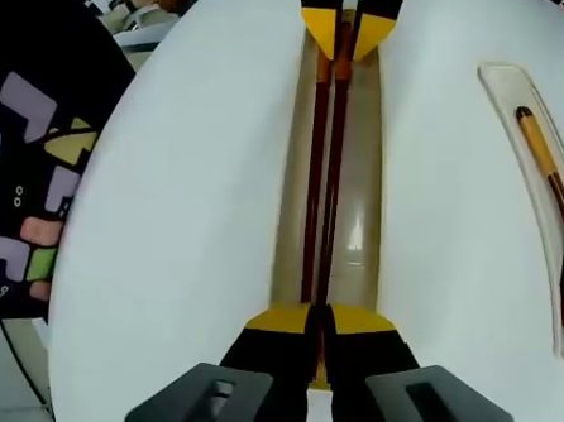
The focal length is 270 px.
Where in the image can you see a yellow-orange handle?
(536, 143)

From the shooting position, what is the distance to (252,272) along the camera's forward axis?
0.484ft

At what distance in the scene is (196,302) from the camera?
5.96 inches

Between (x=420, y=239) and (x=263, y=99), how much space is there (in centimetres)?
13.4

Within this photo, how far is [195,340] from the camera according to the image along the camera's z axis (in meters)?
0.147

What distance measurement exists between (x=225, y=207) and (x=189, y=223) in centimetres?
2.7

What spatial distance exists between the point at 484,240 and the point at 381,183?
72 millimetres

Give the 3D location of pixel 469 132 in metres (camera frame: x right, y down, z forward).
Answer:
(0.119, -0.049, 0.134)

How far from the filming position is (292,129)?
156mm

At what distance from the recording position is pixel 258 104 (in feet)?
0.557

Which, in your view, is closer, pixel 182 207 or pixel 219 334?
pixel 219 334

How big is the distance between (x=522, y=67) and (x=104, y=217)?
1.224ft

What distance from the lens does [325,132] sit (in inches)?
5.96

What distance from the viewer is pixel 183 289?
155 mm

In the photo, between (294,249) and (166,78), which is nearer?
(294,249)

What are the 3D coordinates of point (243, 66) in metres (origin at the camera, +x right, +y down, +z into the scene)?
(-0.033, -0.109, 0.182)

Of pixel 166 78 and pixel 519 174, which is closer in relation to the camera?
pixel 519 174

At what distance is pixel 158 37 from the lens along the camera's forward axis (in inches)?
13.02
